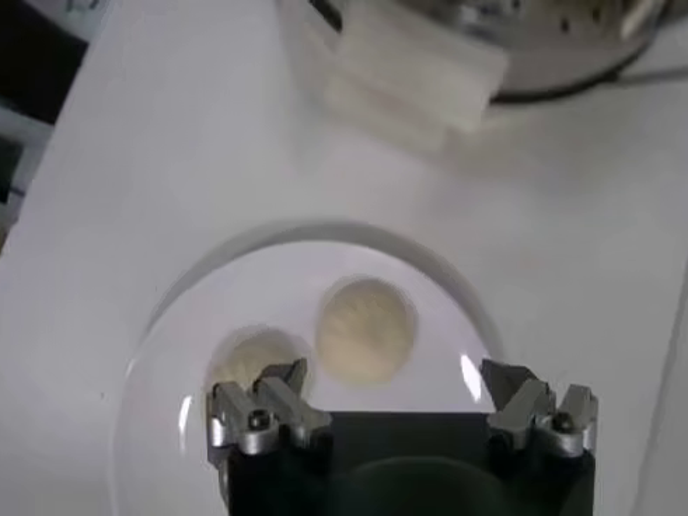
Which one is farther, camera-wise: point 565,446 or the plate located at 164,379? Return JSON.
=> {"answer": "plate located at 164,379"}
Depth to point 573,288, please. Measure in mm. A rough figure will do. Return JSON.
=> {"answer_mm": 378}
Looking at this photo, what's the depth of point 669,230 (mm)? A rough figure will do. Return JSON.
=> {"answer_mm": 388}
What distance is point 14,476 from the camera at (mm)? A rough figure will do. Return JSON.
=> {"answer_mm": 341}
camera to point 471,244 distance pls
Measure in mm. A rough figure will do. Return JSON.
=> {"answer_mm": 374}
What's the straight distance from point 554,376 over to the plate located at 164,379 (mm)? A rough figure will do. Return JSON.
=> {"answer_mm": 309}
